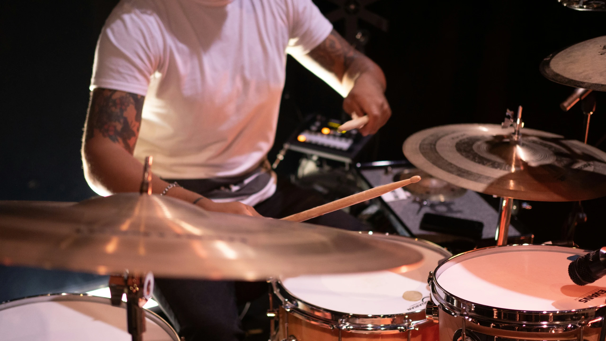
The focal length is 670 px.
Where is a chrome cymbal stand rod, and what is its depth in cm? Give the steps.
Location: (588, 111)
Edges: (585, 144), (590, 93)
Span in pixels = √((590 − 585)² + (144 − 93)²) = 51 px
Real span ≈ 10.1 cm
Distance = focal length × real span ÷ span in pixels = 670 × 10.1 ÷ 51 = 132.7 cm
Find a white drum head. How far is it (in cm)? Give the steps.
Location: (371, 287)
Edges: (293, 295), (447, 255)
Span in pixels = √((447 − 293)² + (295 − 255)²) = 159 px
Real span ≈ 27.6 cm
Distance = focal length × real span ÷ span in pixels = 670 × 27.6 ÷ 159 = 116.3 cm
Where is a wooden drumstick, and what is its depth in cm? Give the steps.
Location: (351, 199)
Edges: (282, 219), (420, 178)
Span in pixels = √((420 − 282)² + (219 − 178)²) = 144 px
Real span ≈ 21.8 cm
Distance = focal length × real span ÷ span in pixels = 670 × 21.8 ÷ 144 = 101.4 cm
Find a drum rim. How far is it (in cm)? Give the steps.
Location: (357, 318)
Edges: (287, 310), (451, 257)
Span in pixels = √((451 − 287)² + (310 − 257)²) = 172 px
Real span ≈ 27.6 cm
Distance = focal length × real span ÷ span in pixels = 670 × 27.6 ÷ 172 = 107.5 cm
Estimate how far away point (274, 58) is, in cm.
151.1
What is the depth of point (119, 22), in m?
1.297
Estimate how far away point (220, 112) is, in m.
1.437
